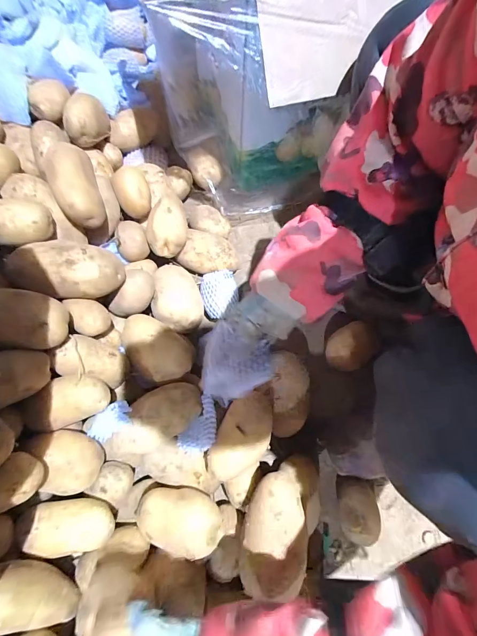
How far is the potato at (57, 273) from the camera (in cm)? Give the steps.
Opposite edges: (3, 267), (125, 270)
True span ≈ 17.2 cm
Span in the image = √((125 − 3)² + (270 − 267)²) = 122 px
Focal length ≈ 310 px
Depth = focal length × true span ÷ span in the image = 310 × 17.2 ÷ 122 = 43.7 cm
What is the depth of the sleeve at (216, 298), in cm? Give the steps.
Opposite edges: (216, 270), (216, 320)
True span ≈ 9.3 cm
Span in the image = 320 − 270 = 50 px
Depth = focal length × true span ÷ span in the image = 310 × 9.3 ÷ 50 = 57.7 cm
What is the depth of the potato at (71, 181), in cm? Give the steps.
Opposite edges: (59, 142), (86, 230)
True span ≈ 14.2 cm
Span in the image = √((86 − 59)² + (230 − 142)²) = 92 px
Depth = focal length × true span ÷ span in the image = 310 × 14.2 ÷ 92 = 47.8 cm
